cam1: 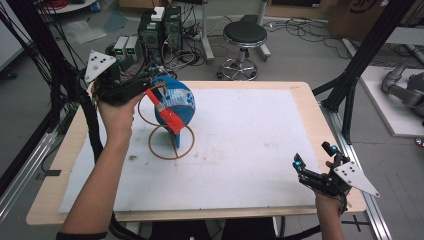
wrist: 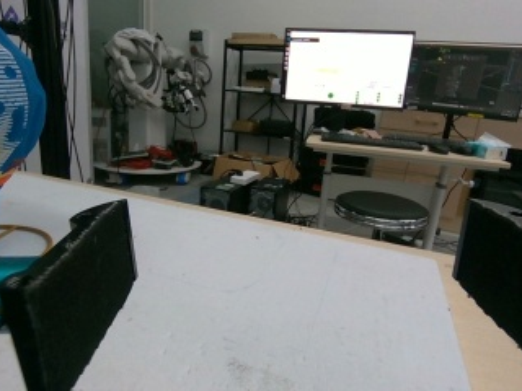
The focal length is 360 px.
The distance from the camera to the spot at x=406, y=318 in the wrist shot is 34.4 cm.
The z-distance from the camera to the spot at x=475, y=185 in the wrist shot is 230.8 cm.
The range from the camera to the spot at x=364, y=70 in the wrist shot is 168.8 cm.
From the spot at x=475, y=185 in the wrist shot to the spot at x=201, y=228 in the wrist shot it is 232.8 cm.
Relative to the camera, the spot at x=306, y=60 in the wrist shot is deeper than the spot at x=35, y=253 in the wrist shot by 135.1 cm.
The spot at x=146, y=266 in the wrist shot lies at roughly 39.6 cm from the camera.
